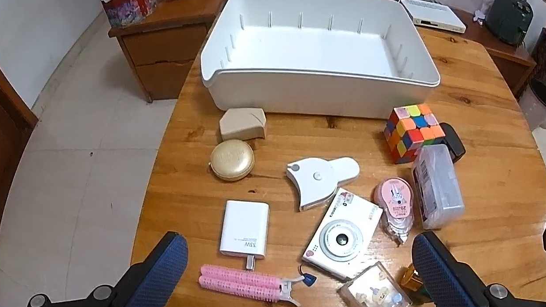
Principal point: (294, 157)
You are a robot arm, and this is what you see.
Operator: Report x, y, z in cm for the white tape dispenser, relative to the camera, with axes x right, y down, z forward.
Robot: [2.7, 2.3, 29.8]
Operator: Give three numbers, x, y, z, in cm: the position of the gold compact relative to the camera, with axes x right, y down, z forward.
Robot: [-7.4, 0.5, 30.9]
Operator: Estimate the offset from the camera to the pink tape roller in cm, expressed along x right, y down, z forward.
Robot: [10.9, 5.3, 28.6]
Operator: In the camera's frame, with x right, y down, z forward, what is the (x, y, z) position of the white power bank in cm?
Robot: [-5.1, 7.1, 25.5]
